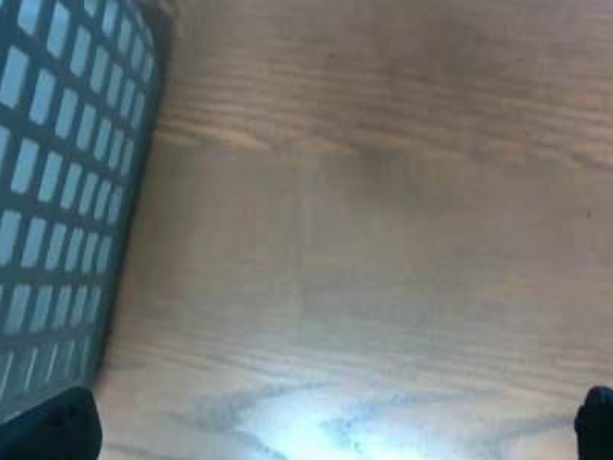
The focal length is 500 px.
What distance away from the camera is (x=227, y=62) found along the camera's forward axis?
1.411ft

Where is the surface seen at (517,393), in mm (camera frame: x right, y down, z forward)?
(159, 123, 362)

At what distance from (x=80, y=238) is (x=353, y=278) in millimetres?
195

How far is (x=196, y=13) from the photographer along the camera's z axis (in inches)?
17.34

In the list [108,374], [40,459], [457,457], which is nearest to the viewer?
[40,459]

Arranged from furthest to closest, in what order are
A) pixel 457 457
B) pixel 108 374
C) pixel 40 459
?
1. pixel 108 374
2. pixel 457 457
3. pixel 40 459

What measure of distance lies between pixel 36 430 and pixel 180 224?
0.34 m

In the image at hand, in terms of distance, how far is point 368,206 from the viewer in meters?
0.40

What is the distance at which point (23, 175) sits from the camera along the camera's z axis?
25.4cm

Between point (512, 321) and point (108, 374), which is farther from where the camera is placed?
point (108, 374)

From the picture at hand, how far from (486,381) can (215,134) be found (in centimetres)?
29.2

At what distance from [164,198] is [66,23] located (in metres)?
0.17

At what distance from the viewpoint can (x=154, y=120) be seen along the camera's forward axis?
423 mm

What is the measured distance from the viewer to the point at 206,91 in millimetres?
429

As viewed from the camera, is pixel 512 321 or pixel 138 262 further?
pixel 138 262

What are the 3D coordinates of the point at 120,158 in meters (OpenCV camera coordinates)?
(-0.131, -0.050, 0.360)

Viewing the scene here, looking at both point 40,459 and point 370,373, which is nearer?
point 40,459

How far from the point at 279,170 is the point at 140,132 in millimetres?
110

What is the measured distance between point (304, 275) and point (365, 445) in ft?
0.45

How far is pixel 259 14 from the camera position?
0.43 metres

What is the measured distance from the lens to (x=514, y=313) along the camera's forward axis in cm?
37.1

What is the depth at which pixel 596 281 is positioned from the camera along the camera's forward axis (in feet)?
1.20

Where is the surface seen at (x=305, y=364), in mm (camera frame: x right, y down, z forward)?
(0, 104, 386)
